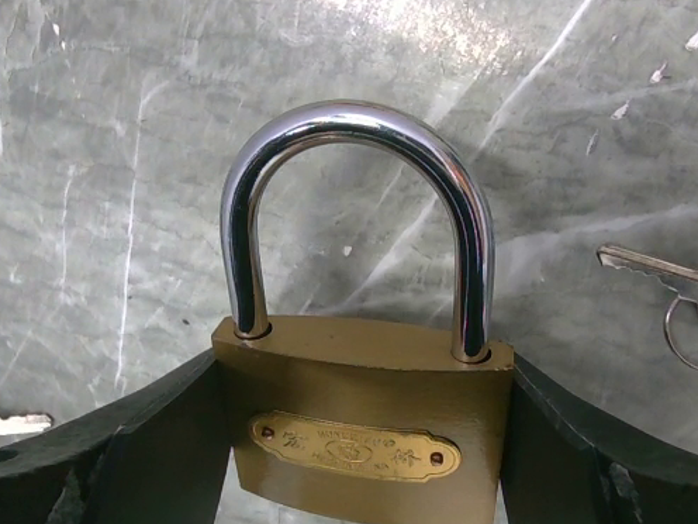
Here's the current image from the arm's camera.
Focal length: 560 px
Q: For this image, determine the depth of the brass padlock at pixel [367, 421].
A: 0.119 m
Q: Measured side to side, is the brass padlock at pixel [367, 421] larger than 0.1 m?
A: Nope
